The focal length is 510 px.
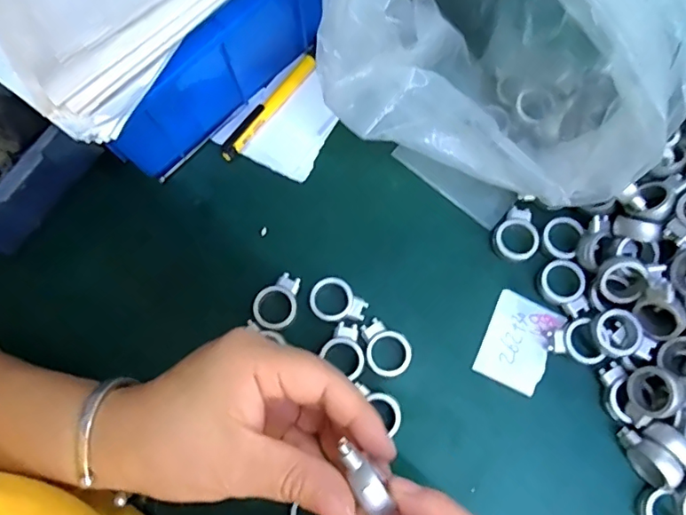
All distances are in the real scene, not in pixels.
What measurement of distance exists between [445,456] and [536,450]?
52 mm

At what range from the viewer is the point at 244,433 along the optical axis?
202 mm

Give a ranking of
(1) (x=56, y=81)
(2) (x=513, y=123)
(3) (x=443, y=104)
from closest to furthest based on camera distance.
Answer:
(1) (x=56, y=81), (3) (x=443, y=104), (2) (x=513, y=123)

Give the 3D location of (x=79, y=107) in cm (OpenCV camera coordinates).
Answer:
(-12.1, -6.9, 23.7)

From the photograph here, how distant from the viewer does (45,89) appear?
23.5 centimetres

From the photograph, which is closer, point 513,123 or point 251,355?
point 251,355

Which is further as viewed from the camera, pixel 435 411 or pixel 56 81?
pixel 435 411

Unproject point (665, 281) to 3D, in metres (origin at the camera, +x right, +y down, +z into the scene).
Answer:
(0.174, 0.013, 0.277)

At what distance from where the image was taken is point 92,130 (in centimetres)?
23.7

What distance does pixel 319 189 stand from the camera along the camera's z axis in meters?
0.33

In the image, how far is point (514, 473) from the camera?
28.7cm

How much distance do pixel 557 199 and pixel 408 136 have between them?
0.288 feet

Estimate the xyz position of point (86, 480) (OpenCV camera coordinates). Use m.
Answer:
(-0.105, 0.091, 0.211)

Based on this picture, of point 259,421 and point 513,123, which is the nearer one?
point 259,421

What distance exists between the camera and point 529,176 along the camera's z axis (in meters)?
0.28

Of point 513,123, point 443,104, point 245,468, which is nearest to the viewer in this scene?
point 245,468

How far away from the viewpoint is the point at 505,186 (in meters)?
0.29

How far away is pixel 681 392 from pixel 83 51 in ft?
1.12

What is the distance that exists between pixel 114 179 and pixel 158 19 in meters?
0.13

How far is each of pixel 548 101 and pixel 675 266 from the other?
0.12 m

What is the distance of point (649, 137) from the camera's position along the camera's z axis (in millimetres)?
246

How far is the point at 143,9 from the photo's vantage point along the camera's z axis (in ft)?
0.78

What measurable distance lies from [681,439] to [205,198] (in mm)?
305
